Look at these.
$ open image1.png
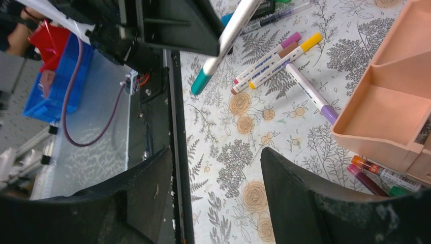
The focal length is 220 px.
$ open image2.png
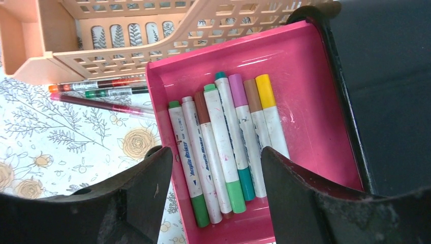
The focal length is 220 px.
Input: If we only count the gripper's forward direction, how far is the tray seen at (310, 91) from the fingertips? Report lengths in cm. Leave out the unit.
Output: 7.2
